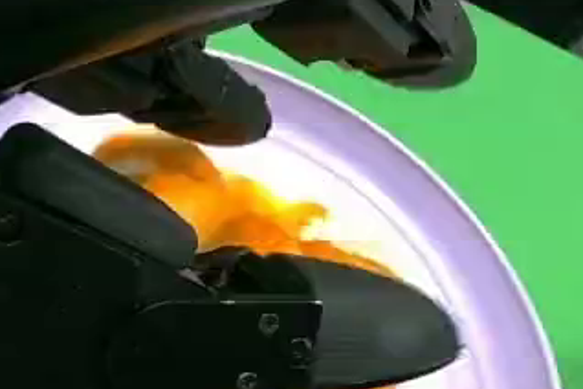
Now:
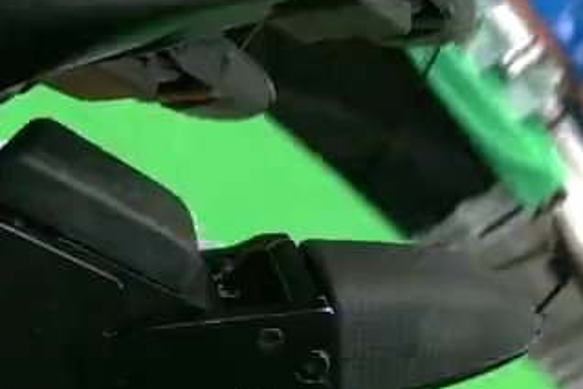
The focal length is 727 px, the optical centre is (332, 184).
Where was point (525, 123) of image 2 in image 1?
out of view
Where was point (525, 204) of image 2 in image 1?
out of view
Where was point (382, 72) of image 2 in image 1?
out of view
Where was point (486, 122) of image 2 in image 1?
out of view
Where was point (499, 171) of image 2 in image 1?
out of view
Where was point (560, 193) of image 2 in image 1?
out of view
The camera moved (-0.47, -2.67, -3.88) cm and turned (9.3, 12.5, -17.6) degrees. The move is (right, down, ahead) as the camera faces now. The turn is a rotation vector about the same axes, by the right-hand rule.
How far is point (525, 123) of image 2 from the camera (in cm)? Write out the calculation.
In image 1: out of view, so can't triangulate
Depth by eye ≈ 101.0 cm
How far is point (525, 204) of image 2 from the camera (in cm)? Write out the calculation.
In image 1: out of view, so can't triangulate
Depth by eye ≈ 99.4 cm
